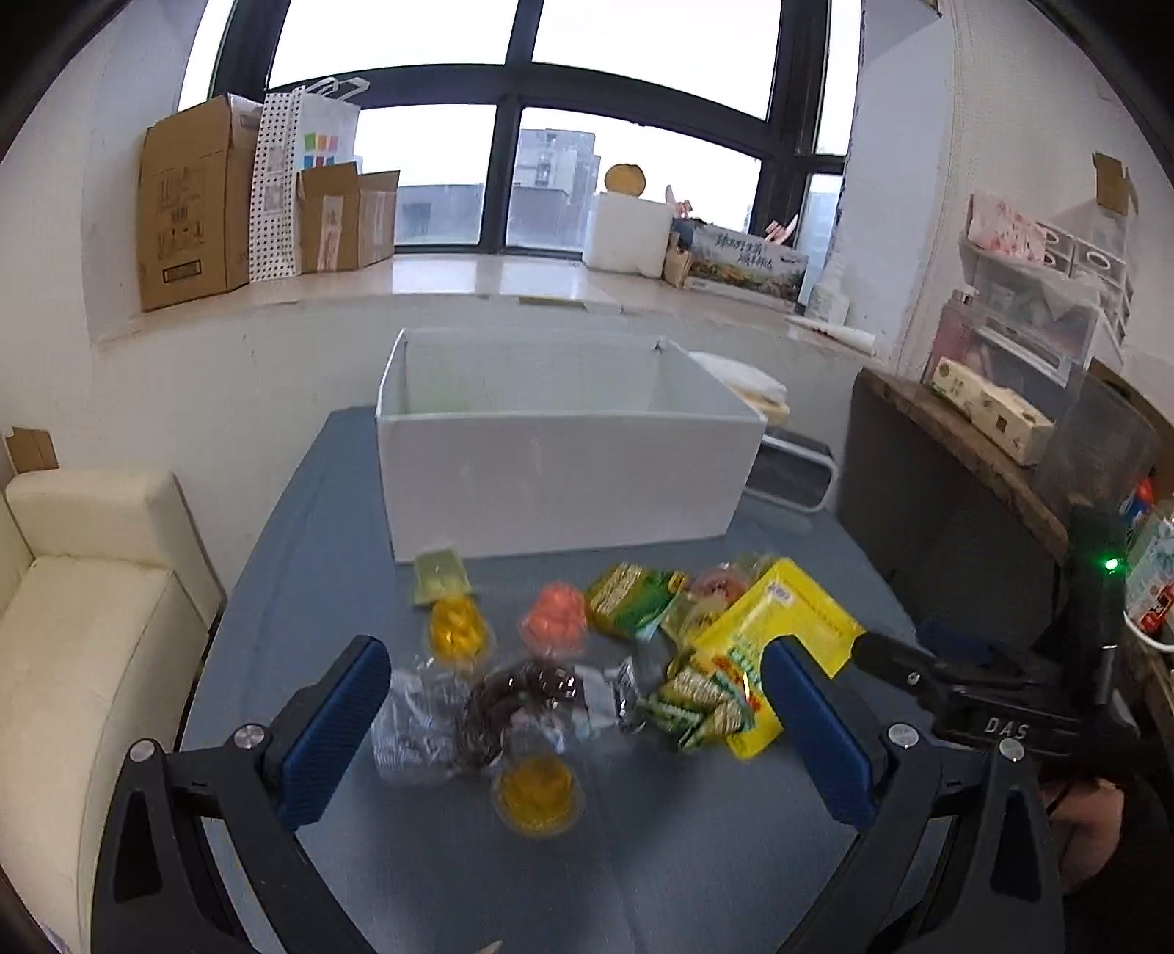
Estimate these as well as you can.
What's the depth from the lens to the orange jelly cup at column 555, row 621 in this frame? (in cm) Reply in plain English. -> In camera coordinates, the orange jelly cup at column 555, row 621 has a depth of 27.0 cm.
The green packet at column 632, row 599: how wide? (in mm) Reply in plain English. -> The green packet at column 632, row 599 has a width of 49 mm.
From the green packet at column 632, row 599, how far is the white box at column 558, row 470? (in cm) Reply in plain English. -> Straight-line distance, the green packet at column 632, row 599 to the white box at column 558, row 470: 9.7 cm.
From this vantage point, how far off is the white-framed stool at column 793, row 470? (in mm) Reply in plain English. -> The distance from the camera to the white-framed stool at column 793, row 470 is 426 mm.
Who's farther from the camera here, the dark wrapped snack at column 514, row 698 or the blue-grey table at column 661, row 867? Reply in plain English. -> Measured from the camera, the farther of the dark wrapped snack at column 514, row 698 and the blue-grey table at column 661, row 867 is the dark wrapped snack.
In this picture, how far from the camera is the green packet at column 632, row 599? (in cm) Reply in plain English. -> The green packet at column 632, row 599 has a depth from the camera of 28.6 cm.
